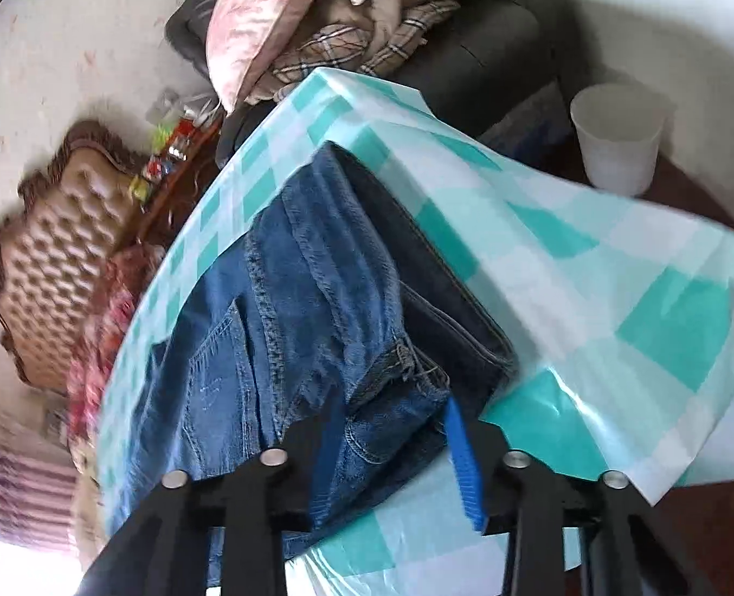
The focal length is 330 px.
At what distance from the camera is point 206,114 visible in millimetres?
1024

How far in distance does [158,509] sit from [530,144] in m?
0.890

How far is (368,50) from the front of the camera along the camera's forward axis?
0.549 metres

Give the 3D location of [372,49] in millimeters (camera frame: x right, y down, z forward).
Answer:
(0, -511, 546)

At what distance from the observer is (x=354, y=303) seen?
15.6cm

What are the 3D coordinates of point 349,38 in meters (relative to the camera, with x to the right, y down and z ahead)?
(-0.045, -0.510, 0.509)

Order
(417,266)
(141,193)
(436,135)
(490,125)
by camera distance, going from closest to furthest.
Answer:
(417,266)
(436,135)
(490,125)
(141,193)

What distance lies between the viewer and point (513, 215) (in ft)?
0.599

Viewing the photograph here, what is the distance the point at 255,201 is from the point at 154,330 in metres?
0.310

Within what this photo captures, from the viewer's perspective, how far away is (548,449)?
10.9 centimetres

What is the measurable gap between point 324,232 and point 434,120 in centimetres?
21.3

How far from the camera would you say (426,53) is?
526 mm

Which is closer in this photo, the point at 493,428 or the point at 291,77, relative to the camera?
the point at 493,428

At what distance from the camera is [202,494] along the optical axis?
6.5cm

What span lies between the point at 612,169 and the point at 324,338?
79.1cm

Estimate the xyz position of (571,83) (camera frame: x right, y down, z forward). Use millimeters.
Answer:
(477, -530, 570)

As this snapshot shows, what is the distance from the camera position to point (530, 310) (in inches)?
5.12

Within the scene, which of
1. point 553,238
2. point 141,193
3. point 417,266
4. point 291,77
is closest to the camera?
point 417,266

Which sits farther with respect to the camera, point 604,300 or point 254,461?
point 604,300

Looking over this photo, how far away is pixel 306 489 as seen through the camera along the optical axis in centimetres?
6.8

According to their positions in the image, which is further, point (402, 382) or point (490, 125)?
point (490, 125)

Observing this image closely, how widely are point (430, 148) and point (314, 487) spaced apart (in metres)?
0.229

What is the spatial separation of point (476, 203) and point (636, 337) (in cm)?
11.3
